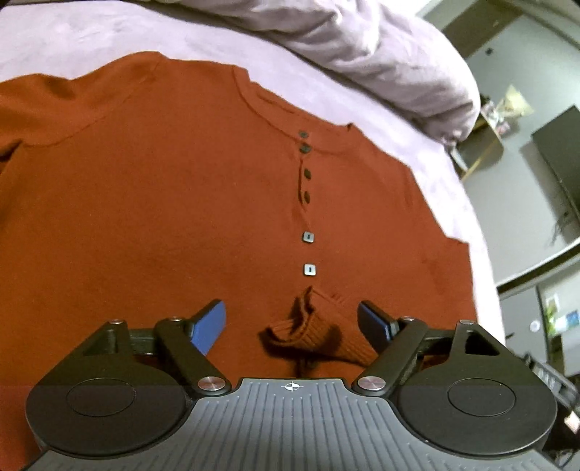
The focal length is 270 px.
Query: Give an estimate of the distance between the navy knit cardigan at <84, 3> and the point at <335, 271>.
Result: No navy knit cardigan in view.
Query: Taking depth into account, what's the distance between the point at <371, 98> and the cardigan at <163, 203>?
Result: 0.516 m.
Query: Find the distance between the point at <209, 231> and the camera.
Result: 0.171 m.
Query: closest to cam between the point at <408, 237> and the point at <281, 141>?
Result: The point at <281, 141>.
